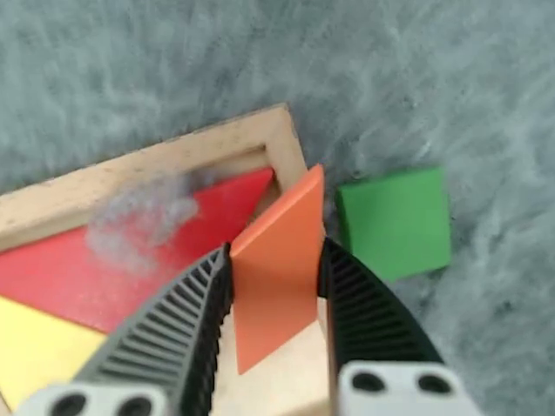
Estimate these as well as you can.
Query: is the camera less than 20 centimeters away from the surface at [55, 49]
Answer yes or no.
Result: yes
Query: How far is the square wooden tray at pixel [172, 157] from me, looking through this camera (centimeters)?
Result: 11.2 centimeters
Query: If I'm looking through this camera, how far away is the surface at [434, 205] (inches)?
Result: 4.9 inches
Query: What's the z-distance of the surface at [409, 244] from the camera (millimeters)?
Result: 126 millimeters
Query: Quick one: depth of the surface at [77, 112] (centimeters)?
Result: 11.5 centimeters
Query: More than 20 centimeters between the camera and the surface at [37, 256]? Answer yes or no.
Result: no
